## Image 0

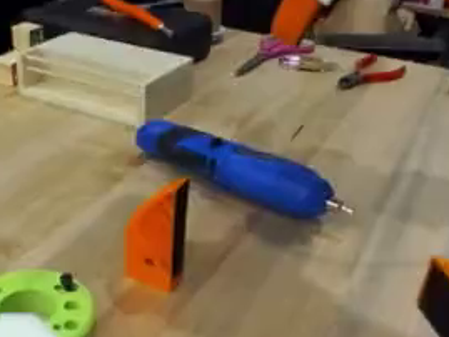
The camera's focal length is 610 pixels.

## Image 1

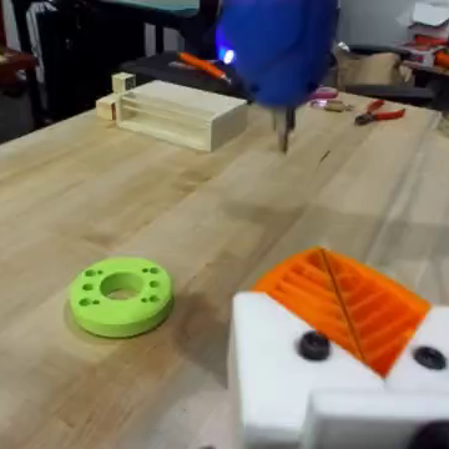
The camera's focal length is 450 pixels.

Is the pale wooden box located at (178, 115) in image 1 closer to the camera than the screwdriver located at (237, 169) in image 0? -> no
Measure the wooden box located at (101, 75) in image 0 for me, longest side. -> about 21.2 cm
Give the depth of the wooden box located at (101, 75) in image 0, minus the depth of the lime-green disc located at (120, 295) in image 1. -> 28.7 cm
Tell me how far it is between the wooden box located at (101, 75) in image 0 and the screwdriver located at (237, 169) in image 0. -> about 24.1 cm
